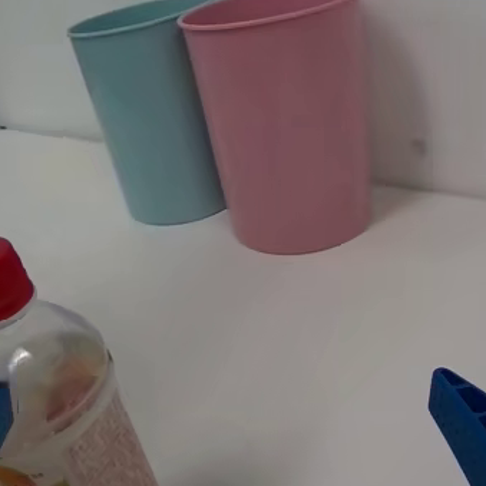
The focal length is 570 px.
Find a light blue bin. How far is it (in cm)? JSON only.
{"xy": [154, 115], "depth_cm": 58.4}
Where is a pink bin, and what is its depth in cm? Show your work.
Pixel: (288, 121)
Opposite edges: (210, 135), (367, 106)
Apparent size = √((367 - 210)² + (135 - 106)²) = 160 px
Actual size ≈ 14.8 cm
Distance from the camera = focal length · actual size / apparent size = 570 · 14.8 / 160 = 52.7 cm
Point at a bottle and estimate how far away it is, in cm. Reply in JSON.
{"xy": [65, 458], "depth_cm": 22.8}
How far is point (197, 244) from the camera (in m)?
0.604
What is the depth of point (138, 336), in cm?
49.1
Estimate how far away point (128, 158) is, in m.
0.625
